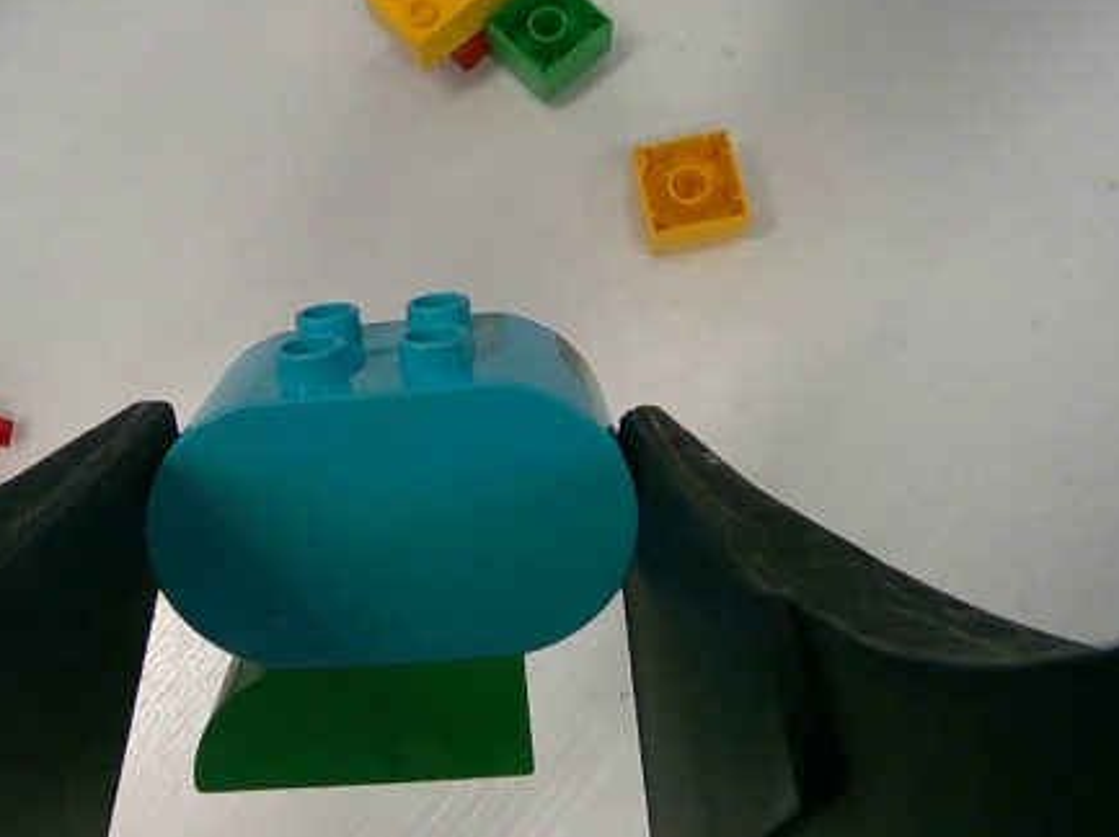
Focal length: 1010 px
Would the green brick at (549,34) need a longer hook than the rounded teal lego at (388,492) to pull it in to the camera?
yes
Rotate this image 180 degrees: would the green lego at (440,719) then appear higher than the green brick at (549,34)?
yes
